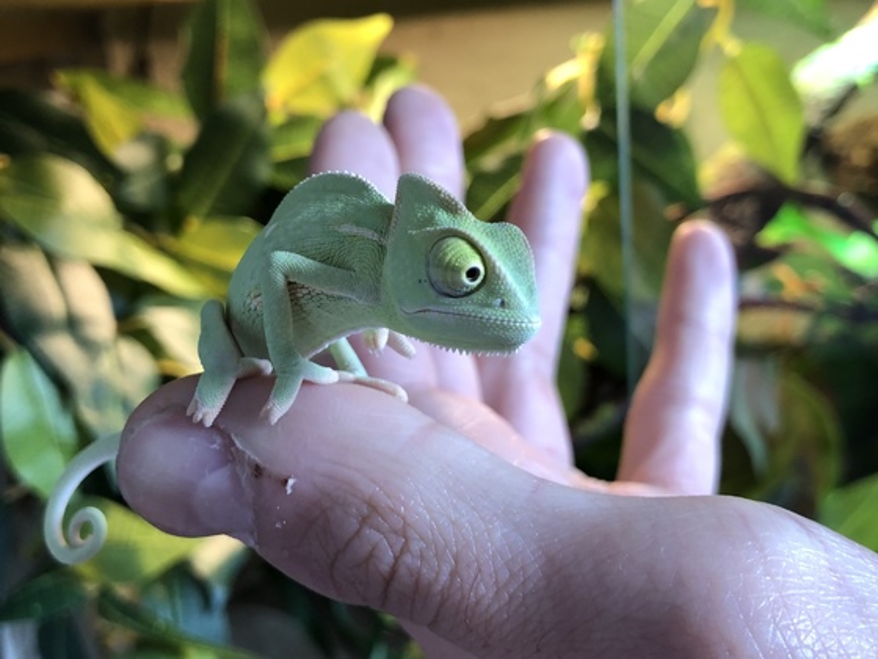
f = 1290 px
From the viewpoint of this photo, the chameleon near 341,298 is 7.0 inches away.
